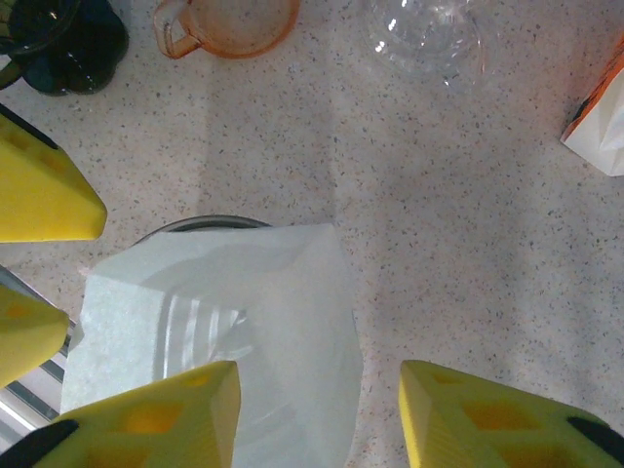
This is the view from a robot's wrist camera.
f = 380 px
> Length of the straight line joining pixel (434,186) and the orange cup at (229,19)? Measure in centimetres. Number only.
22.7
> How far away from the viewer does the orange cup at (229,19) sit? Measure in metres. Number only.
0.326
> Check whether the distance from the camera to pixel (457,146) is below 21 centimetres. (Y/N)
N
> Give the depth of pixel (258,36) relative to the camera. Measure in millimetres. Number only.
323
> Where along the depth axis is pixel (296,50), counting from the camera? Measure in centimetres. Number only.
32.8
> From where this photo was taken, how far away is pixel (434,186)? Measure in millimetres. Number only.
325
